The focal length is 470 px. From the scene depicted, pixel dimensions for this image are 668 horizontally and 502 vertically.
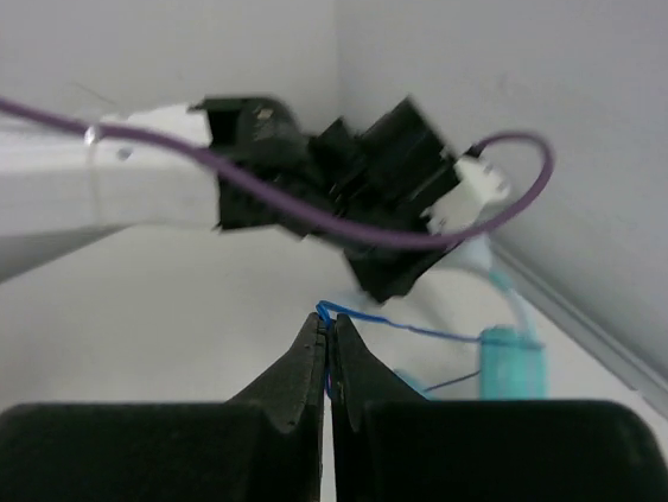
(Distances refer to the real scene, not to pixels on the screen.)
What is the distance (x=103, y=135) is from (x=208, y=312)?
40.1 centimetres

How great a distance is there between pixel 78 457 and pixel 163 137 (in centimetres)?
24.3

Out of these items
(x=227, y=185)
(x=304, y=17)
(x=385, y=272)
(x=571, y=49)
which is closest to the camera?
(x=227, y=185)

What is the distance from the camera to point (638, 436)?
0.033 meters

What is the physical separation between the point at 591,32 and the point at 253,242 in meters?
0.495

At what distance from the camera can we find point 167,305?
2.070 ft

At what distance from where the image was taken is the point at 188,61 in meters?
0.727

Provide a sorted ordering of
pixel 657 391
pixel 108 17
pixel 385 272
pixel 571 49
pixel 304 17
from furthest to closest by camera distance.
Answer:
pixel 304 17 → pixel 108 17 → pixel 657 391 → pixel 571 49 → pixel 385 272

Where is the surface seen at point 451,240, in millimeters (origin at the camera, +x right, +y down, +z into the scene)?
(91, -8, 362)

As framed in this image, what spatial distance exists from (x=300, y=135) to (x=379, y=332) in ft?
1.194

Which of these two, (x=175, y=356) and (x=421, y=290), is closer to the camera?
(x=175, y=356)

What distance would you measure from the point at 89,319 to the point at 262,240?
0.850 ft

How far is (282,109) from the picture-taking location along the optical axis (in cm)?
29.2

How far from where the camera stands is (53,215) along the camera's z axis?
24.8 centimetres

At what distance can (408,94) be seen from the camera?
0.762m

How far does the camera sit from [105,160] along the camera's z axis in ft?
0.784

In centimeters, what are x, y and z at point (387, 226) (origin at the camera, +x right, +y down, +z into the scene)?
(3.9, -1.8, 34.2)

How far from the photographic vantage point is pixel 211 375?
0.563 meters

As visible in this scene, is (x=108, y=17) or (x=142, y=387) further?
(x=108, y=17)

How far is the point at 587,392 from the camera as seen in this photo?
1.767ft

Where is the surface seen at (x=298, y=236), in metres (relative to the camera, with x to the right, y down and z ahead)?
(-0.023, -0.009, 0.303)

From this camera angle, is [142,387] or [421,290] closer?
[142,387]

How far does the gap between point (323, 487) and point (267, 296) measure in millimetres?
555
